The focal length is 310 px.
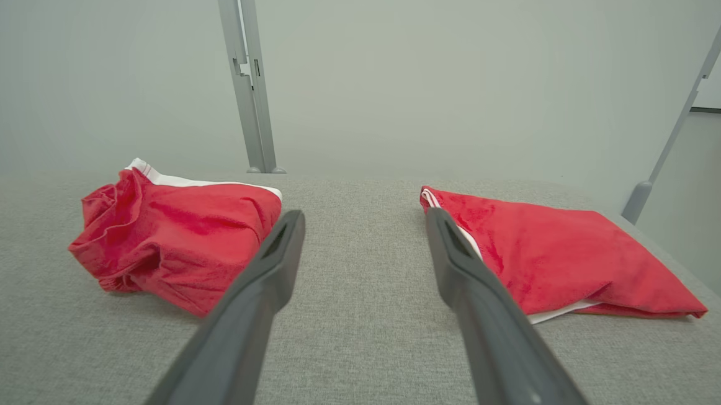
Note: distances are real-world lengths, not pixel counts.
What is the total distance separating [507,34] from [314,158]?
50.1cm

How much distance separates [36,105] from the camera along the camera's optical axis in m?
0.735

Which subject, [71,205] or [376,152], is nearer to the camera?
[71,205]

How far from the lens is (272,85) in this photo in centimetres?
68.5

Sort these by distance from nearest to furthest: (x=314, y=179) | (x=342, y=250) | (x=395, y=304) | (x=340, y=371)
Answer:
(x=340, y=371)
(x=395, y=304)
(x=342, y=250)
(x=314, y=179)

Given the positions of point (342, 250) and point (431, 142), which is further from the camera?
point (431, 142)

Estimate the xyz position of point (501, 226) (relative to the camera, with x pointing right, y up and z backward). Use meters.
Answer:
(0.135, -0.023, -0.296)

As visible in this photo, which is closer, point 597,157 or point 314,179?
point 314,179

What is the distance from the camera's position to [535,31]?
59.9cm

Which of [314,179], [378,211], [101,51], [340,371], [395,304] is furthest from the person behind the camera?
[101,51]

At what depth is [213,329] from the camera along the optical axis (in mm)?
66

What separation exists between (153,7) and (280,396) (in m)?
0.785

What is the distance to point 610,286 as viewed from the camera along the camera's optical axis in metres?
0.240

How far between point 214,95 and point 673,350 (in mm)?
835

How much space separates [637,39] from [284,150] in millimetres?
795

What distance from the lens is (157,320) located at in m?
0.234

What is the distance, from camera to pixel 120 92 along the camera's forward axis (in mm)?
710

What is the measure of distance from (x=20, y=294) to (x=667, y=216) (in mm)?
1254

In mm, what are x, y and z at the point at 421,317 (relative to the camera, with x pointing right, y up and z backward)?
(48, -90, -243)

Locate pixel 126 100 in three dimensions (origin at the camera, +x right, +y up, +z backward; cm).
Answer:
(-57.7, 25.1, -72.0)

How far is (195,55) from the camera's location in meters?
0.660

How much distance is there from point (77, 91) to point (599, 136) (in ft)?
4.138

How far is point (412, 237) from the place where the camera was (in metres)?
0.328
